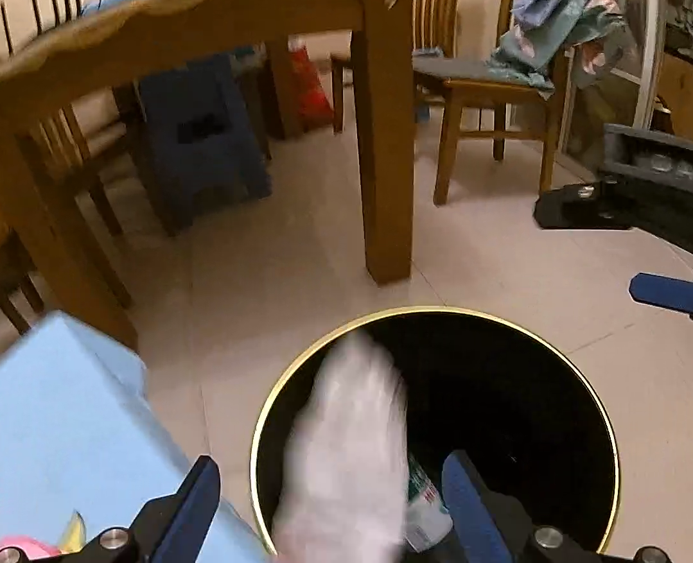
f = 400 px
As for pixel <464, 159> and pixel <386, 209>, the farther away is pixel <464, 159>.
The depth of pixel <606, 373> is 74.0 centimeters.
Between pixel <187, 425> and pixel <31, 435>, the one that lies farther from the camera is pixel <187, 425>.
Between pixel <558, 389> and pixel <384, 221>, the nearer to the camera turns out to be pixel <558, 389>.
